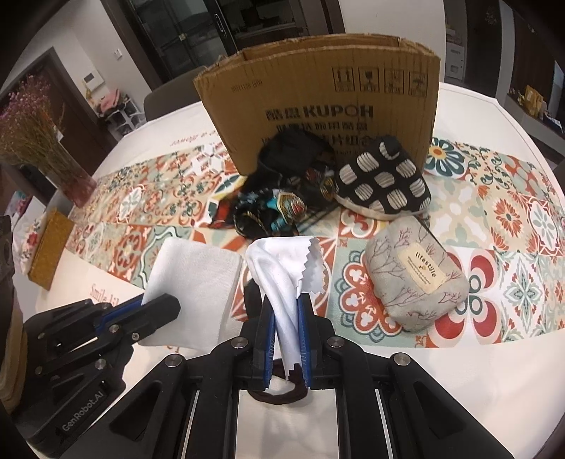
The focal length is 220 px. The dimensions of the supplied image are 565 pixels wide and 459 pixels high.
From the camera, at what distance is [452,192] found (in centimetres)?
19.9

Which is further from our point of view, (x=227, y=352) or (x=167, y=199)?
(x=167, y=199)

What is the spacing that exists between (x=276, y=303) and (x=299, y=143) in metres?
0.15

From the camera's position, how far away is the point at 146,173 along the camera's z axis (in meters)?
0.41

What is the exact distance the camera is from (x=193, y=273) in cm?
13.3

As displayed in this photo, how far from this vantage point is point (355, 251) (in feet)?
0.65

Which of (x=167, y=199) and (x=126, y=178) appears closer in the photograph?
(x=167, y=199)

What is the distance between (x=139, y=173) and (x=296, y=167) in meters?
0.44

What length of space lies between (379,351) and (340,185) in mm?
154

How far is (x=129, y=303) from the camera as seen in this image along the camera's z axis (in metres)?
0.11

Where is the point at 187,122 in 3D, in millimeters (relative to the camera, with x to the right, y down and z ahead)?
(-273, -336, 492)

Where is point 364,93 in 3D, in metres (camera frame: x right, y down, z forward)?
(0.067, -0.127, 0.143)

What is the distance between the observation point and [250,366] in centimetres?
6.9

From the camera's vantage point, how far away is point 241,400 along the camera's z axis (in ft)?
0.51

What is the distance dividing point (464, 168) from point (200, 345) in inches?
14.07

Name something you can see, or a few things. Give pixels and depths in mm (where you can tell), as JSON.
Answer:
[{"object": "crumpled patterned scarf", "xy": [268, 208], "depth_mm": 187}, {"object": "black-and-white spotted pouch", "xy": [385, 180], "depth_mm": 179}, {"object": "woven basket", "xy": [46, 247]}, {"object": "open cardboard box", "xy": [318, 95], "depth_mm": 158}, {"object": "dark hair tie", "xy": [279, 392]}]

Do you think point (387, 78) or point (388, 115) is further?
point (388, 115)

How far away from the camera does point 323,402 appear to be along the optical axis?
0.14 metres
